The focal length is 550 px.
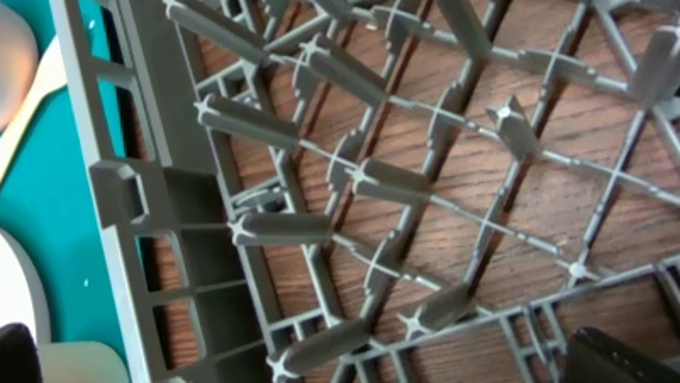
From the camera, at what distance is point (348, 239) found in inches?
10.79

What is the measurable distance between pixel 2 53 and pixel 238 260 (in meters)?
0.220

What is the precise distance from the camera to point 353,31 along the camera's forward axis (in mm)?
297

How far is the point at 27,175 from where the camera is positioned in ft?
1.266

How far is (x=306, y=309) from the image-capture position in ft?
0.975

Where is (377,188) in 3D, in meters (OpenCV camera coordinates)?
(0.013, -0.001, 0.201)

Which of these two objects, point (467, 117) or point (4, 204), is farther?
point (4, 204)

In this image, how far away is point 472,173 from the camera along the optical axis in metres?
0.269

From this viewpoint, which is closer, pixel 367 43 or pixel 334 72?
pixel 334 72

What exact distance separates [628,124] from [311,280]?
0.168 metres

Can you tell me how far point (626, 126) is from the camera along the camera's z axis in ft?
0.803

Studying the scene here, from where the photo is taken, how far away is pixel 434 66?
0.279 meters

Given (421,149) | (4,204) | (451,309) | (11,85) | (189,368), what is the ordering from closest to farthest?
(451,309) → (189,368) → (421,149) → (11,85) → (4,204)

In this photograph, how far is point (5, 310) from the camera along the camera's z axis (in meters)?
0.376

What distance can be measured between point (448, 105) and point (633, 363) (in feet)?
0.617

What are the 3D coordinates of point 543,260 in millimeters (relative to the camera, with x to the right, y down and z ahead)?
(90, 30, 254)

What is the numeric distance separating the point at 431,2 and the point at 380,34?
31 millimetres

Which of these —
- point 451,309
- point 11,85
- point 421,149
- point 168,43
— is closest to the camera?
point 451,309

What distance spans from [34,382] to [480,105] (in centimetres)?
22.6

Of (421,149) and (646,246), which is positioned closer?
(646,246)

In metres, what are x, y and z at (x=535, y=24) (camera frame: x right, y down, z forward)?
(0.092, -0.079, 0.261)

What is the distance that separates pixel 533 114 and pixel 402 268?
94 millimetres

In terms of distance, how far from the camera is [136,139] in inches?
13.68
